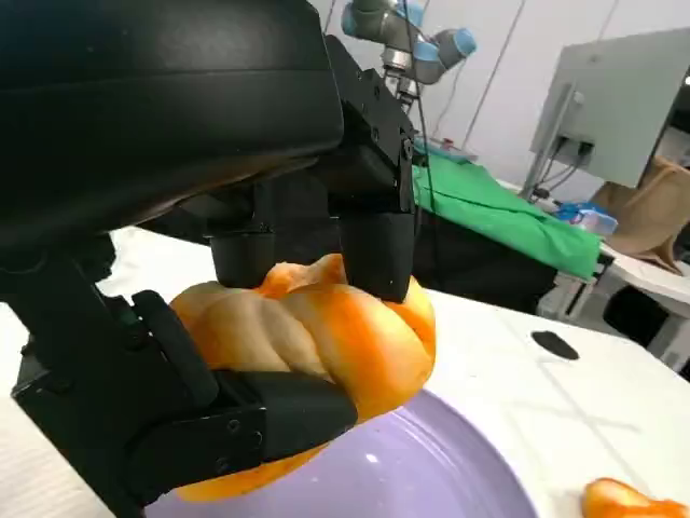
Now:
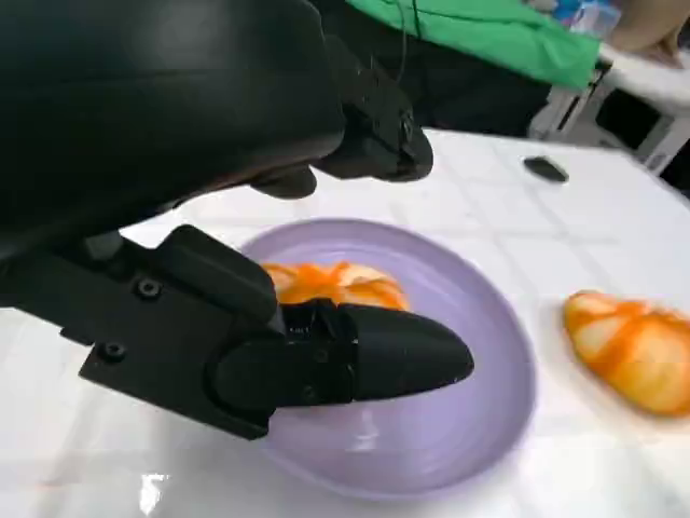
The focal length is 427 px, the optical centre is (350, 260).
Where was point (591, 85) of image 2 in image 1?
[596, 275]
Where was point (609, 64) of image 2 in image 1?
[612, 258]
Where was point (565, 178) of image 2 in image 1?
[576, 357]
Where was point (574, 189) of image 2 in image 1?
[586, 369]
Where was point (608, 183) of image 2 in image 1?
[622, 369]
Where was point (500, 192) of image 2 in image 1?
[508, 360]
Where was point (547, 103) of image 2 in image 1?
[554, 285]
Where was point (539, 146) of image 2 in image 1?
[548, 322]
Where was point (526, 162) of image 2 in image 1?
[534, 335]
